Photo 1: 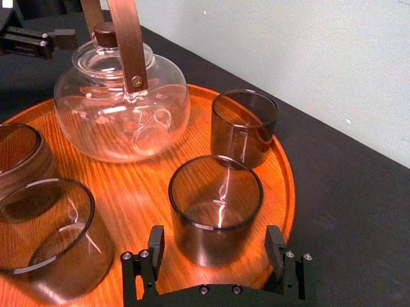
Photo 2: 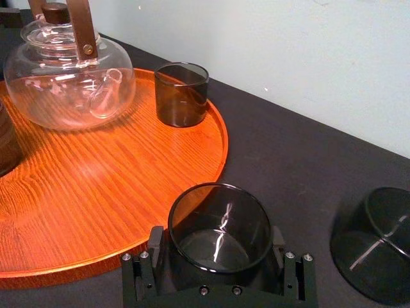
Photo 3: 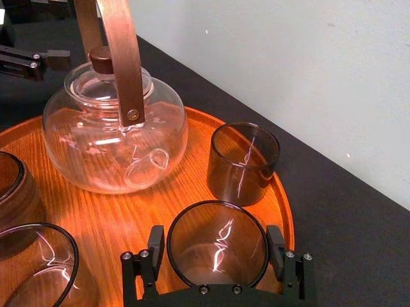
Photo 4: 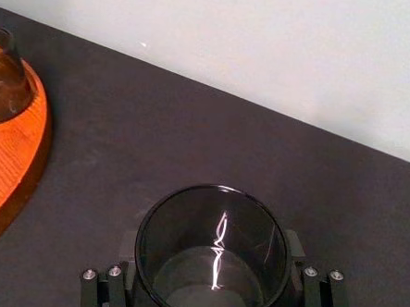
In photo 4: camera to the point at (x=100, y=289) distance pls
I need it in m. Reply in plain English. 0.152 m.
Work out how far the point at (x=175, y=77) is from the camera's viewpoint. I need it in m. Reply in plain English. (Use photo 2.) Its depth is about 0.332 m.
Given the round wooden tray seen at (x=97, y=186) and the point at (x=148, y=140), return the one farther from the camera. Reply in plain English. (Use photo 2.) Probably the point at (x=148, y=140).
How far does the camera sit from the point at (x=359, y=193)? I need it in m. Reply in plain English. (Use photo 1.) About 0.256 m from the camera.
